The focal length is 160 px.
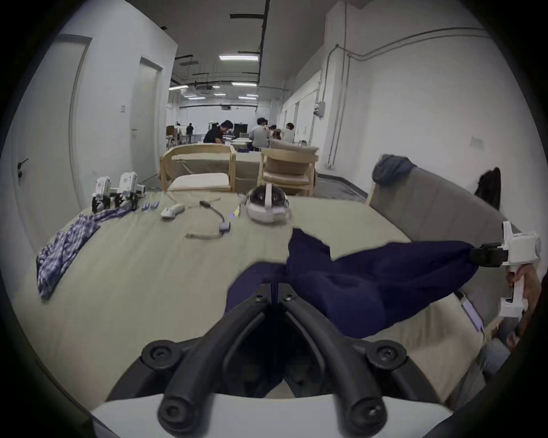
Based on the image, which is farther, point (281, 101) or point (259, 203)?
point (281, 101)

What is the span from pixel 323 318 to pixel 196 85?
8.179 meters

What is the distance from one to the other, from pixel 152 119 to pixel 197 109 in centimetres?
421.8

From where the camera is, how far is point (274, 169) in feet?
4.931

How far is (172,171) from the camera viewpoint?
3.750 ft

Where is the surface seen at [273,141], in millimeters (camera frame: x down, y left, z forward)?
(-647, 2, 1253)

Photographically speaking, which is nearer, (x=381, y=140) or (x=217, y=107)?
(x=381, y=140)

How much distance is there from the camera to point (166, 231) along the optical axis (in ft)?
1.711

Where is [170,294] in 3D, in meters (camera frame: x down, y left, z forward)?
(0.180, 0.247, 0.311)

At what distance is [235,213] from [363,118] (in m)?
3.511

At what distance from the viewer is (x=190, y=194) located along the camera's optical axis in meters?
0.850

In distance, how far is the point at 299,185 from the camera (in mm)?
1532

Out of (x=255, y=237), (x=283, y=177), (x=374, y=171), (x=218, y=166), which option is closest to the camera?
(x=255, y=237)

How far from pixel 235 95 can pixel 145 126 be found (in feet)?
16.259

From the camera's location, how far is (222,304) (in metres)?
0.320

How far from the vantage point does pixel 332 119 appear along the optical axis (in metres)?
2.985

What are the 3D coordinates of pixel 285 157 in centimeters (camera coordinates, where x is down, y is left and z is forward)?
(-50.8, -9.2, 127.1)

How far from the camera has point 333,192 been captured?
9.351 feet

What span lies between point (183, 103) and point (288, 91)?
4571mm

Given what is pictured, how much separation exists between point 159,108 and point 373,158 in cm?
426.7

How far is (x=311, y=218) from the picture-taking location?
0.746 meters

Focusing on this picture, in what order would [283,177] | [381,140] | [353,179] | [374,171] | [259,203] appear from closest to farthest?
1. [259,203]
2. [374,171]
3. [283,177]
4. [381,140]
5. [353,179]

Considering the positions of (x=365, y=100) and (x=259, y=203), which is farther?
(x=365, y=100)
